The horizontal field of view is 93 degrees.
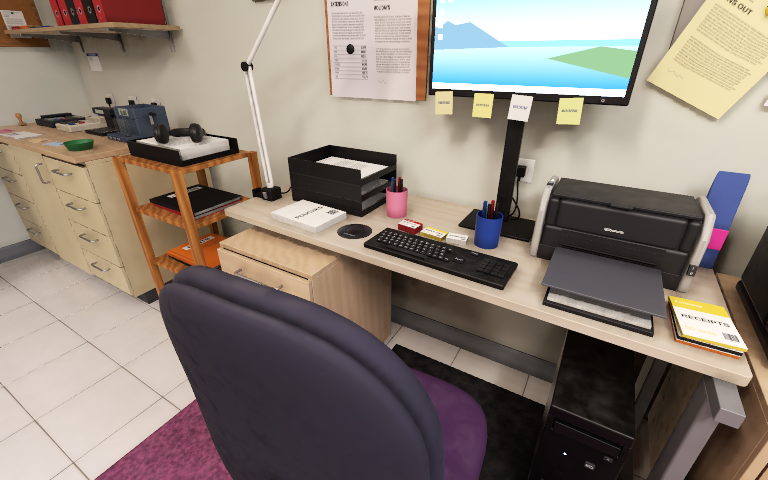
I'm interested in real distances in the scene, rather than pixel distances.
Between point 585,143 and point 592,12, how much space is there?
15.42 inches

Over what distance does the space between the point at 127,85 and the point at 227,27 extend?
3.660 ft

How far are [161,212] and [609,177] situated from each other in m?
1.696

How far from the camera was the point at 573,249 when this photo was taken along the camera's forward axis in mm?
1026

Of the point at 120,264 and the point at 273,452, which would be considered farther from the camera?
the point at 120,264

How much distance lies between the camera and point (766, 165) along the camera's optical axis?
983mm

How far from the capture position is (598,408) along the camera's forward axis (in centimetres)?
94.6

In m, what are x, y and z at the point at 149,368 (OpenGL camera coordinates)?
(-1.063, -0.582, -1.662)

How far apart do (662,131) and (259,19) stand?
1.636m

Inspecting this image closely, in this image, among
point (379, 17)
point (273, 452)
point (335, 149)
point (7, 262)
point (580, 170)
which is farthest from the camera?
point (7, 262)

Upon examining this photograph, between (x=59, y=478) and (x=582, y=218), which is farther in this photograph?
(x=59, y=478)

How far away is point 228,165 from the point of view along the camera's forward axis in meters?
2.174

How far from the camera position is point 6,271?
2404 millimetres

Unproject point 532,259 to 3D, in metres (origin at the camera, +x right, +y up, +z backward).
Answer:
(0.438, -0.058, -1.081)

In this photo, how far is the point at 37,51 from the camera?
2416 mm

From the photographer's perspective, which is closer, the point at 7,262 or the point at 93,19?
the point at 93,19

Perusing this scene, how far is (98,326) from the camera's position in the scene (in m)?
1.919

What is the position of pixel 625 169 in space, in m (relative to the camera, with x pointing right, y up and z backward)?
(0.759, 0.221, -1.152)

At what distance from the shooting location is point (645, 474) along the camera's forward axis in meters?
1.242

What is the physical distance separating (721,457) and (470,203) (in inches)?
39.04

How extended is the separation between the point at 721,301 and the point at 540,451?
0.605 m

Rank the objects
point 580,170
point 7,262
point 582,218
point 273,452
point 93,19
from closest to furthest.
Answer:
point 273,452 < point 582,218 < point 580,170 < point 93,19 < point 7,262

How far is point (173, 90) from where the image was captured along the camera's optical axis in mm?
2167
